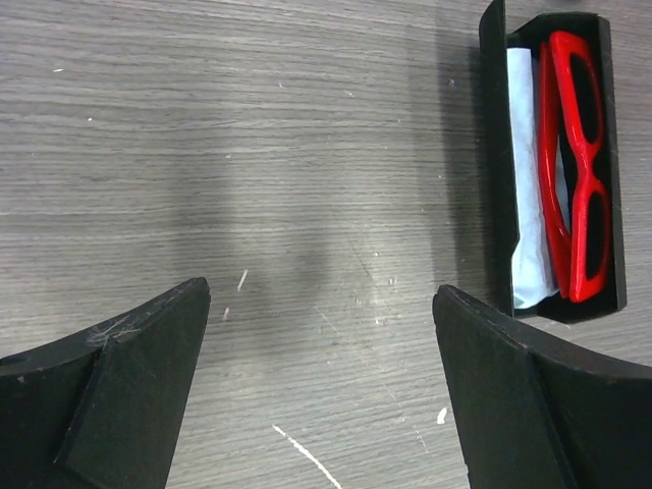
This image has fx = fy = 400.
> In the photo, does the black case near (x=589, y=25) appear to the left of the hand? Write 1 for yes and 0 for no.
0
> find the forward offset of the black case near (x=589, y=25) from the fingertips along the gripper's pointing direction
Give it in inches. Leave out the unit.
5.5
